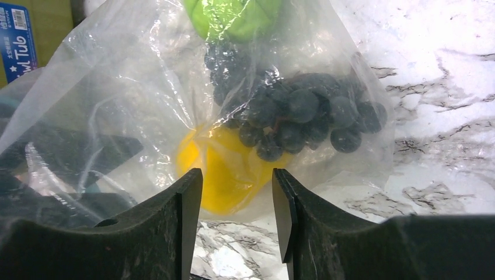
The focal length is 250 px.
(1) Which is more near to the fingers, the yellow plastic fruit near 236,171 or the green ball?
Solution: yellow plastic fruit
